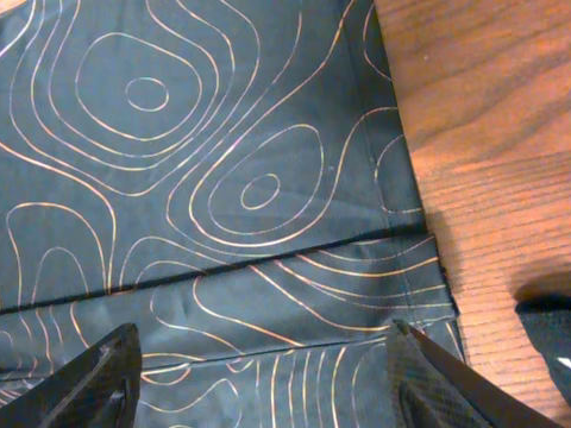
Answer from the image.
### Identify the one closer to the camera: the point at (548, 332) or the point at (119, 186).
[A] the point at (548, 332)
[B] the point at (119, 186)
A

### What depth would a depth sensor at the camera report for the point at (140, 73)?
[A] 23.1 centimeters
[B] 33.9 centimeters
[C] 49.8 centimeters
A

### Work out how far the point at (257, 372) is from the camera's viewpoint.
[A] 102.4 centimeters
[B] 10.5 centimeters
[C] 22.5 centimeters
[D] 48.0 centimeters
C

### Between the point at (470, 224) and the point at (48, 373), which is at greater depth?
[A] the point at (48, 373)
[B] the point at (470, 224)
A

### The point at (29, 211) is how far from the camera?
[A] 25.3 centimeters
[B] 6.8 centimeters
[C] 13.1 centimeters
A

